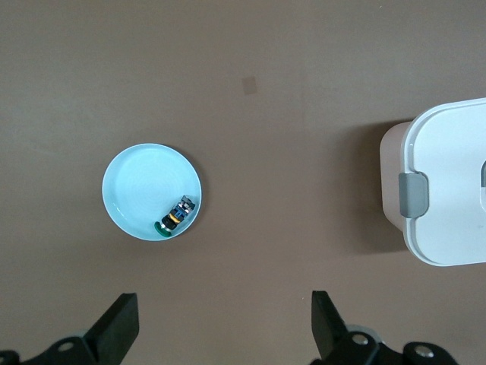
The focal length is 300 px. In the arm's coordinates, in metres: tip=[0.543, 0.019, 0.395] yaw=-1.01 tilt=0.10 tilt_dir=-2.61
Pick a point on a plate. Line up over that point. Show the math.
Plate: pixel (147, 179)
Where the gripper would land: (240, 178)
Gap right in the image ≈ -0.176 m
Gap up in the image ≈ 0.003 m
Image right, in the arm's axes = (cos(yaw), sin(yaw)) = (cos(-1.01), sin(-1.01)) = (0.532, -0.847)
Image up, in the arm's axes = (-sin(yaw), cos(yaw)) = (0.847, 0.532)
Move = gap right · image right + gap up · image up = -0.176 · (0.532, -0.847) + 0.003 · (0.847, 0.532) = (-0.091, 0.151) m
Target = tip + move = (0.543, 0.019) + (-0.091, 0.151) = (0.452, 0.170) m
Distance to move = √((-0.091)² + 0.151²) = 0.176 m
Lined up before moving (within 0.02 m)? 0.176 ≥ 0.02, so no
